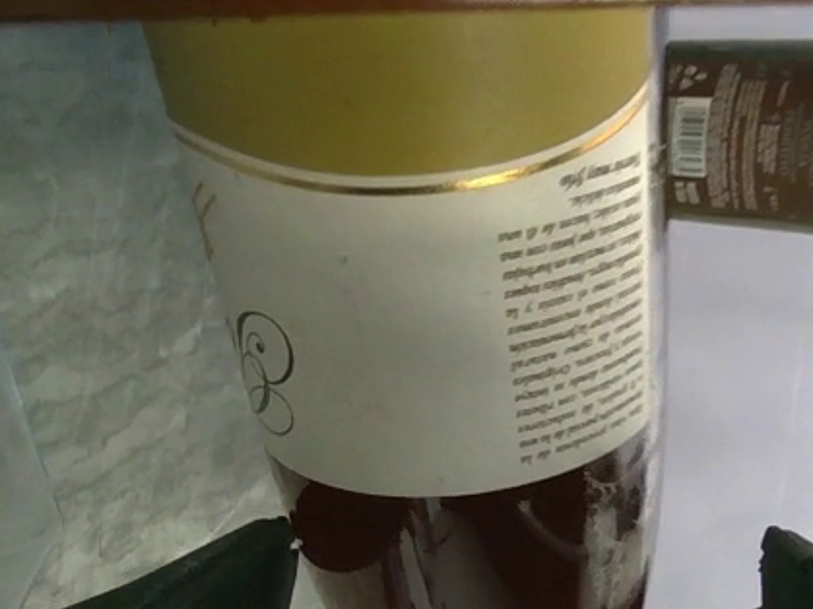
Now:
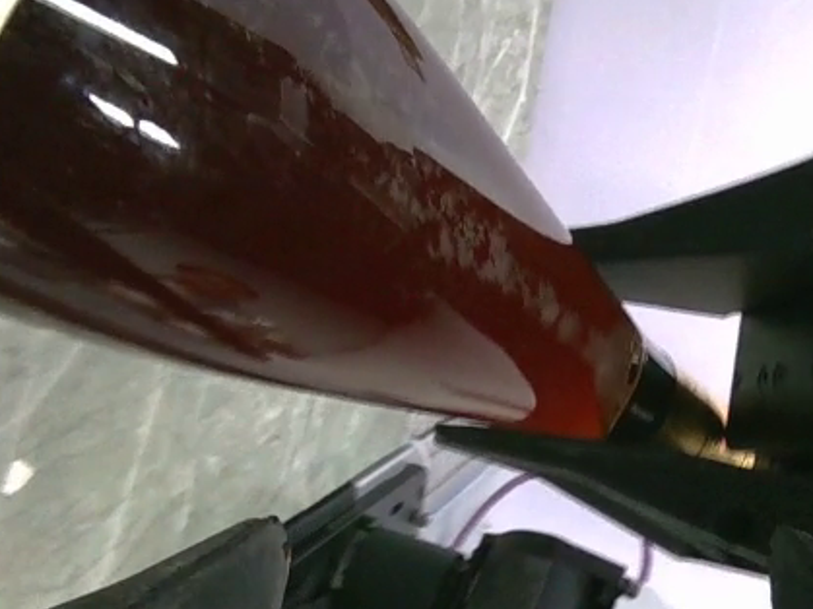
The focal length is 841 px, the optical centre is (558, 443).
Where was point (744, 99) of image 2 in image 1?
out of view
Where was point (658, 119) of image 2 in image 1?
[742, 457]
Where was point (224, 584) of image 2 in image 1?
on the gripper
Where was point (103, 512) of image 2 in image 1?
out of view
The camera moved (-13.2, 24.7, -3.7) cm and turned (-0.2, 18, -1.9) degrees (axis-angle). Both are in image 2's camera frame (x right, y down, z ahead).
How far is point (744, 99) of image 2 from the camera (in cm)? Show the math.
Match in image 1: out of view, so can't triangulate
Depth by eye ≈ 59.8 cm
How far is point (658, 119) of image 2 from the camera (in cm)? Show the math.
Match in image 1: (742, 457)
Lens distortion: small
With the camera's turn undone = (742, 457) rotated by (0.2, -18, 1.9) degrees = (474, 455)
Shift in y = 455 - 119 = 336 px
Pixels from centre = 455 - 443 = 12 px
Depth = (focal length × move down - pixels from centre × move ahead) / shift = (841 × 24.7 - 12 × (-3.7)) / 336 = (20772.7 - (-44.4)) / 336 = 20817.1 / 336 = 62.0 cm
